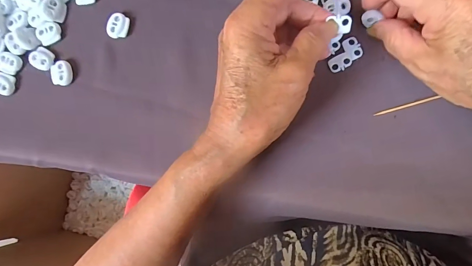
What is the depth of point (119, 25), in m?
0.28
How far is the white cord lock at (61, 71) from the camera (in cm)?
28.2
